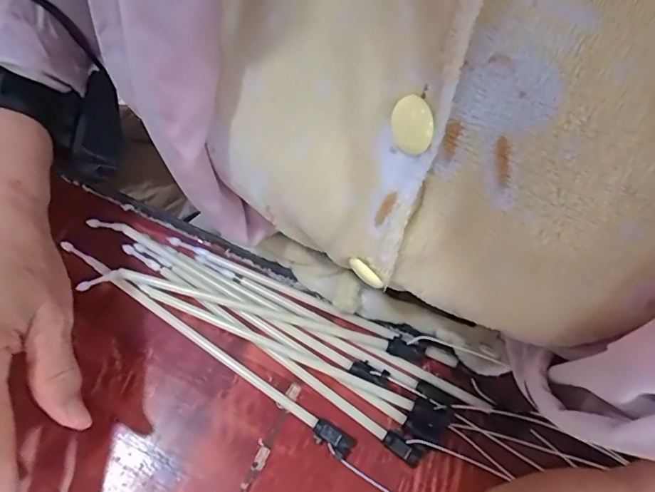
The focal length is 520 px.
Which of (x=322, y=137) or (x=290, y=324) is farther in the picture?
(x=290, y=324)

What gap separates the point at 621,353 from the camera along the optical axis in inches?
7.23

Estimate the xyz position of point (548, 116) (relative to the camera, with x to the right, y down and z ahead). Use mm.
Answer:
(76, -44, 178)

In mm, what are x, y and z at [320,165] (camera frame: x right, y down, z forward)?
(-3, -36, 230)

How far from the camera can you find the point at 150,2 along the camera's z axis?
178 millimetres

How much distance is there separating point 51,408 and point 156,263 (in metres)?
0.118

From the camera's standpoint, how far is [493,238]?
206 millimetres

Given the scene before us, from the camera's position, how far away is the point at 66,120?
312mm

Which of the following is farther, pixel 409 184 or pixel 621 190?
pixel 409 184

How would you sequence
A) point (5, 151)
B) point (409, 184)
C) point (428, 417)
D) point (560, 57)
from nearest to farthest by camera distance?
point (560, 57), point (409, 184), point (5, 151), point (428, 417)

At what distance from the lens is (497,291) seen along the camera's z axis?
0.709 feet

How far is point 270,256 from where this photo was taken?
0.339 m

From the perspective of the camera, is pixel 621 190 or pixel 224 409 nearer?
pixel 621 190

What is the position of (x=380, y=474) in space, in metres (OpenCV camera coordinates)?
(0.031, 0.134, 0.303)

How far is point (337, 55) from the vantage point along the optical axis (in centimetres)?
20.6

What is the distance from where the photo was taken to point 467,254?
0.711 ft

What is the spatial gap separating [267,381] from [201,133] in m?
0.165

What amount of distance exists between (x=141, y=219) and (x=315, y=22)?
0.217 metres

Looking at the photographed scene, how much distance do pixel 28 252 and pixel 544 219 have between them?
23.7cm

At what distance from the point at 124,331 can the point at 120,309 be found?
1.6cm

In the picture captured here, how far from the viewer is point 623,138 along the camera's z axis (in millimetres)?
168

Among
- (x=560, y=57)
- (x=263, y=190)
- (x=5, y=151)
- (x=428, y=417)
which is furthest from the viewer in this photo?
(x=428, y=417)

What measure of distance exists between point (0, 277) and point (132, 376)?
0.108 meters
